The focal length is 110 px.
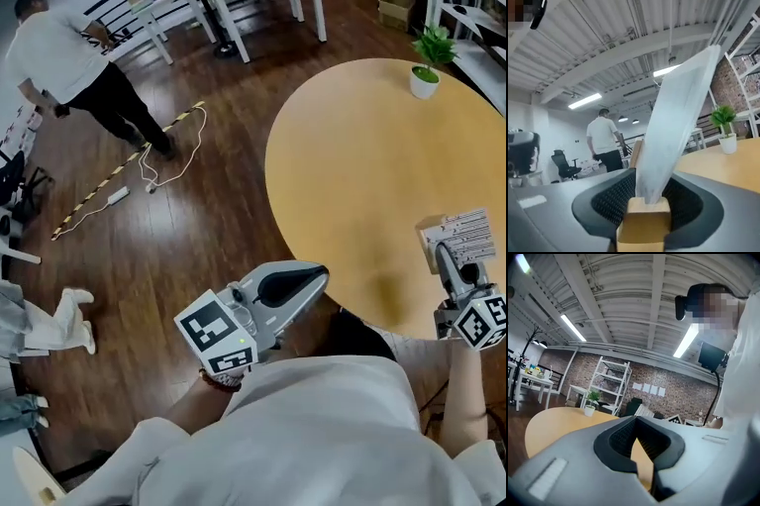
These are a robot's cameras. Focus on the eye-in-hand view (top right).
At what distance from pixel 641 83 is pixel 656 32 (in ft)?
7.146

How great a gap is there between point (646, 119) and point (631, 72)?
233.0 centimetres

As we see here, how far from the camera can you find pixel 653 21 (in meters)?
1.526

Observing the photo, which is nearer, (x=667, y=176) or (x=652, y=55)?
(x=667, y=176)

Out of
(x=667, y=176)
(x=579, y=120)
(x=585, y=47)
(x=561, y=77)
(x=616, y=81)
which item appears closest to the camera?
(x=667, y=176)

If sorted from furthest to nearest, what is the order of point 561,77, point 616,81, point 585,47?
point 616,81
point 561,77
point 585,47

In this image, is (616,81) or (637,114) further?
(637,114)

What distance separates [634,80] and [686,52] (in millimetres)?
2091

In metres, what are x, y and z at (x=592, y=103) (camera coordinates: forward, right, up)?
(4.507, -1.835, 0.939)

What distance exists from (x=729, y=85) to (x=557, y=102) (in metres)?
6.080

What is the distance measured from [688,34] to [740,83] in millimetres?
1497

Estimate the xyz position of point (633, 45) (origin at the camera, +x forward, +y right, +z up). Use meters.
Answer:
(1.962, -0.059, 1.744)

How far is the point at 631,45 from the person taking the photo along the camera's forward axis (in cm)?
197.9

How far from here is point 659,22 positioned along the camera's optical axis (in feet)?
5.068

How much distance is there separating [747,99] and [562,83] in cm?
422.7

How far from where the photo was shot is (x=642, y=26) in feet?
5.360

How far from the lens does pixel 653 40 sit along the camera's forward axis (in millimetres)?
1834

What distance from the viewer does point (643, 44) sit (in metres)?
1.901

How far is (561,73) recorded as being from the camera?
2.438 metres

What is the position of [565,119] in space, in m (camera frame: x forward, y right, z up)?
(4.146, -2.896, 0.239)

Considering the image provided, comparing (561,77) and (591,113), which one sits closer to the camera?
(561,77)

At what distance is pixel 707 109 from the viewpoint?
404.3cm

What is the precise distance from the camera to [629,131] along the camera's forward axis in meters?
5.211
